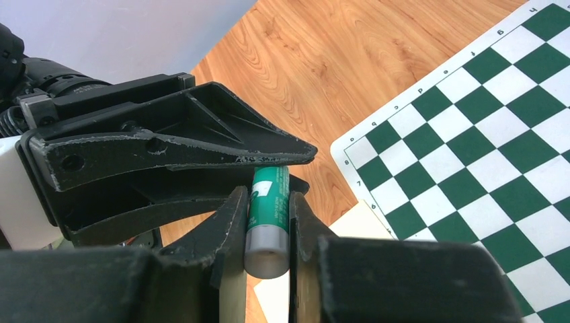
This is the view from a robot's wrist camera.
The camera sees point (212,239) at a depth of 85 millimetres.
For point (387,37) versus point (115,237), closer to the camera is point (115,237).
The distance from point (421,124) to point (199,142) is 328 millimetres.
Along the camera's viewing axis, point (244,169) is 169 millimetres out.
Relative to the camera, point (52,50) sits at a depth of 620 millimetres.
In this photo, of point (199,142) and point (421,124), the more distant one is point (421,124).
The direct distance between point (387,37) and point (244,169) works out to 382 millimetres.
